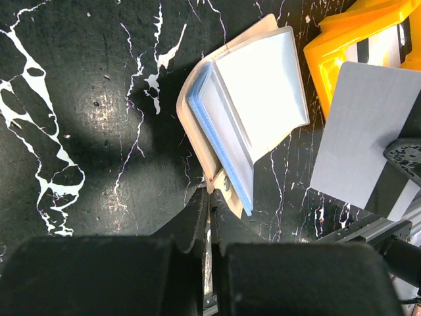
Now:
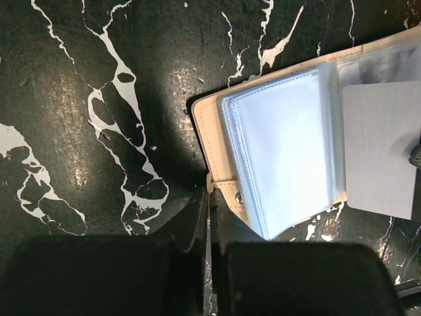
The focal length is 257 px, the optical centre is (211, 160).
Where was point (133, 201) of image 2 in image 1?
[49, 188]
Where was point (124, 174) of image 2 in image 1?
[38, 162]
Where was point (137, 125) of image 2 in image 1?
[50, 115]
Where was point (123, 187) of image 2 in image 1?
[37, 174]
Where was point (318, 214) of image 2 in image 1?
hidden
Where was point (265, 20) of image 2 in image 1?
[157, 31]
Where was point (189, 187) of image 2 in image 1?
[104, 172]
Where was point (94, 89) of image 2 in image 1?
[3, 81]
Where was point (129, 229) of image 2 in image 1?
[46, 217]
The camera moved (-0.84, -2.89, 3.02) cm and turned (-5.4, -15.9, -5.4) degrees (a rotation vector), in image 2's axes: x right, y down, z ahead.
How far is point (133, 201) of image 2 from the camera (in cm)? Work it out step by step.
In image 1: (49, 188)
Lens distortion: small
With the camera's turn undone = (49, 188) rotated by (5.4, 15.9, 5.4) degrees = (135, 151)
Shift in y = 151 - 201 = -50 px
Pixels from centre = 151 - 160 = -9 px
Depth = (focal length · move down - pixels from centre · move ahead) / shift = (257 · (-2.89) - (-9) · 3.02) / (-50) = (-742.73 - (-27.18)) / (-50) = -715.55 / (-50) = 14.3 cm
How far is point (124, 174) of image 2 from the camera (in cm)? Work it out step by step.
In image 1: (38, 162)
Lens distortion: small
With the camera's turn undone = (38, 162) rotated by (5.4, 15.9, 5.4) degrees = (128, 128)
Shift in y = 128 - 174 = -46 px
Pixels from centre = 128 - 160 = -32 px
Depth = (focal length · move down - pixels from centre · move ahead) / shift = (257 · (-2.89) - (-32) · 3.02) / (-46) = (-742.73 - (-96.64)) / (-46) = -646.09 / (-46) = 14.0 cm
